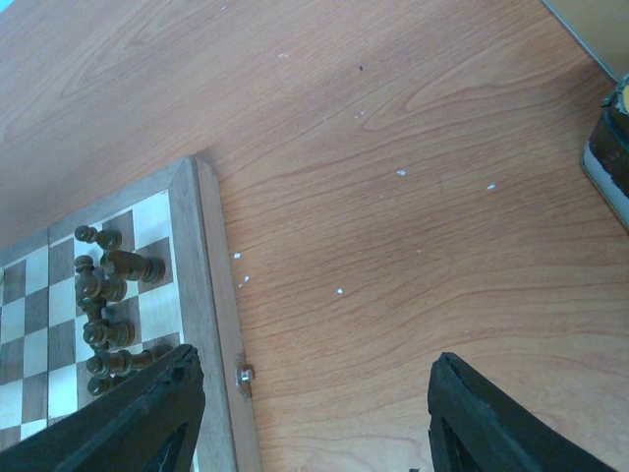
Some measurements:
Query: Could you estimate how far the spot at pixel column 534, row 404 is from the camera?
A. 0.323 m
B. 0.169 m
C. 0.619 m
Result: B. 0.169 m
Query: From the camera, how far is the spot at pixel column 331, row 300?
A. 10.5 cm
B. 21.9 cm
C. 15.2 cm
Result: B. 21.9 cm
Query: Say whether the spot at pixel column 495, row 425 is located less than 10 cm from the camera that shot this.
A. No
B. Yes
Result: B. Yes
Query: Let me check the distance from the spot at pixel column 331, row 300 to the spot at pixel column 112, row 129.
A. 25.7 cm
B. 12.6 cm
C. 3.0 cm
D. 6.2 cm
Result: A. 25.7 cm
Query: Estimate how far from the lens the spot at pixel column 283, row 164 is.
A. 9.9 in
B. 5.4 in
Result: A. 9.9 in
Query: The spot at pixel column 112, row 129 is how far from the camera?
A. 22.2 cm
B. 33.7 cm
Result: B. 33.7 cm
